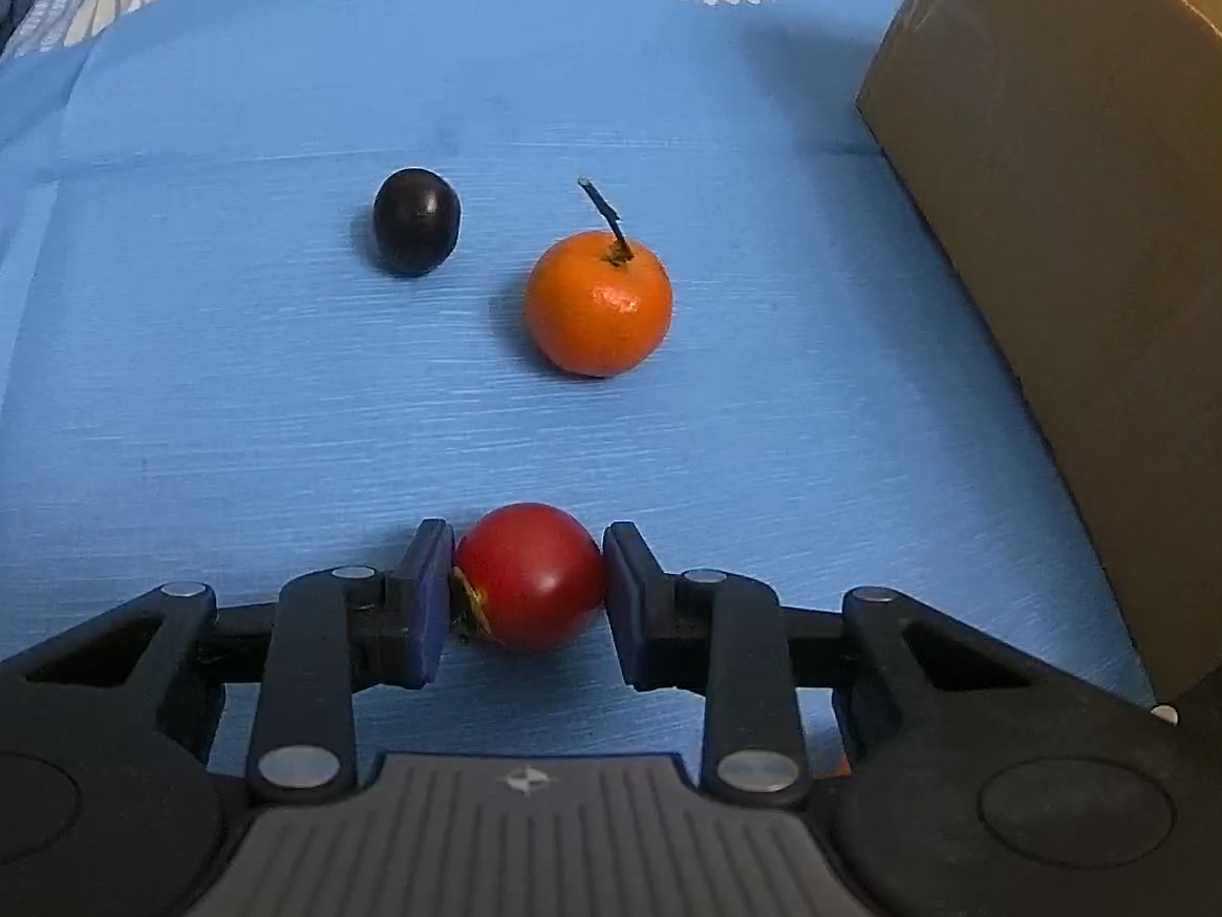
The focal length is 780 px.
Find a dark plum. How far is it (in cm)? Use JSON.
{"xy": [415, 222], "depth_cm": 20.6}
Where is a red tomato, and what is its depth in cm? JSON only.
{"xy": [529, 575], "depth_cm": 13.7}
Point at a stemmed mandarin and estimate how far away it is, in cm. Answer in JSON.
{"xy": [600, 302], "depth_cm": 18.9}
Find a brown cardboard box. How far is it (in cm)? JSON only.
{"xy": [1154, 271], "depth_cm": 16.8}
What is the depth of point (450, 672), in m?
0.153
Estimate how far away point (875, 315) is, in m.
0.239
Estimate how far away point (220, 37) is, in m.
0.270
